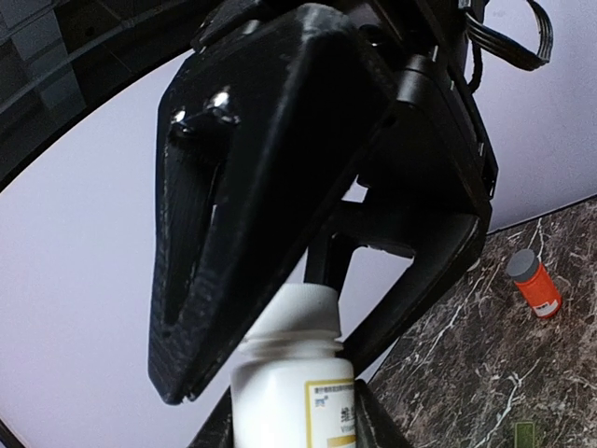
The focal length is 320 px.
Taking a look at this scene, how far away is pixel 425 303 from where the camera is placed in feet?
0.289

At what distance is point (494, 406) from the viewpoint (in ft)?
1.120

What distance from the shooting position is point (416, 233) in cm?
9.5

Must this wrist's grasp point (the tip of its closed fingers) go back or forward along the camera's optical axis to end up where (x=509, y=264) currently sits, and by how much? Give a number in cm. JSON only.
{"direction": "forward", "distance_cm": 31.3}

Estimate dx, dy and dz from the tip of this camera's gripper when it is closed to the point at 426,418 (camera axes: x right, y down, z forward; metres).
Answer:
(0.223, 0.266, 0.339)

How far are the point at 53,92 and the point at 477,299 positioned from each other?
292.7 cm

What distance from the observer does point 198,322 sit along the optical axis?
5.2cm

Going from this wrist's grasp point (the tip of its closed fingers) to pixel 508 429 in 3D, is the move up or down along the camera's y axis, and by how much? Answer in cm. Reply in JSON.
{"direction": "down", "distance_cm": 21.3}

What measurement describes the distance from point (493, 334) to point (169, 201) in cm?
58.0

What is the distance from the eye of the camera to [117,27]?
6.385ft

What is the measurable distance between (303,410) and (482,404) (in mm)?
468

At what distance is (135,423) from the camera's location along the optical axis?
526 millimetres

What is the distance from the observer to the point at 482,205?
0.084 m

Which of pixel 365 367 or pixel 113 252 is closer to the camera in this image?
pixel 365 367

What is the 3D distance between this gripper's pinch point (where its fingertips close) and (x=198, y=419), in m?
0.622

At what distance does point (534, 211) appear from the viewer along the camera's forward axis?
0.643 meters

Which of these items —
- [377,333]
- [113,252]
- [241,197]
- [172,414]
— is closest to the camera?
[241,197]

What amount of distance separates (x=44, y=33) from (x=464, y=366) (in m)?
2.816

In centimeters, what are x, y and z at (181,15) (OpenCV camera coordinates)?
(-100.5, -192.8, 238.9)

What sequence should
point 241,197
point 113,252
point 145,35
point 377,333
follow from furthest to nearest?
point 145,35 → point 113,252 → point 377,333 → point 241,197

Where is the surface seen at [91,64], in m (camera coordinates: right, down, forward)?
(-1.670, -1.346, 2.094)

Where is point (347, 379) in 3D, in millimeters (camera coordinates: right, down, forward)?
(14, 39, 73)

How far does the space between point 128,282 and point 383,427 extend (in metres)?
0.659

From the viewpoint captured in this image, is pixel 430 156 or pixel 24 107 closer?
pixel 430 156

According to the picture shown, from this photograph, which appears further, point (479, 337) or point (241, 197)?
point (479, 337)

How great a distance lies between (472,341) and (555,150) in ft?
1.436

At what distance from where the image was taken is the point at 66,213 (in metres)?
0.601
